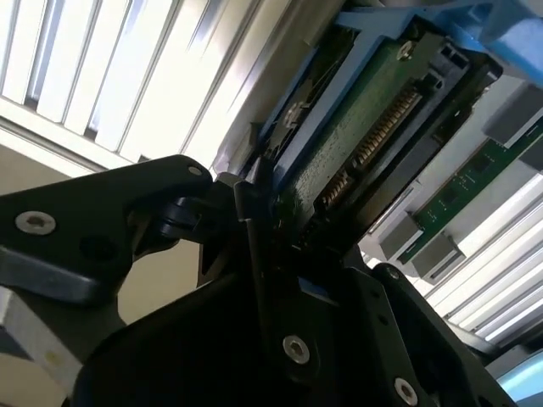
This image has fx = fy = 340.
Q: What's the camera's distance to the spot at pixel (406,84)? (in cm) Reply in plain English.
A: The spot at pixel (406,84) lies at roughly 8.7 centimetres from the camera.
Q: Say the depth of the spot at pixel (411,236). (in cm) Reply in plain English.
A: The range from the camera to the spot at pixel (411,236) is 24.5 centimetres.
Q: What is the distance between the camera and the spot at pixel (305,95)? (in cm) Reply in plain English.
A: The camera is separated from the spot at pixel (305,95) by 15.7 centimetres.
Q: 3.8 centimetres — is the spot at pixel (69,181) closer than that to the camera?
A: No
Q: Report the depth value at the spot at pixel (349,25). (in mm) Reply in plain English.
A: From where the picture was taken, the spot at pixel (349,25) is about 138 millimetres away.
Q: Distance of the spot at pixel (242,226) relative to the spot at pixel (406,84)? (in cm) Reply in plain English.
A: From the spot at pixel (406,84) to the spot at pixel (242,226) it is 6.0 centimetres.
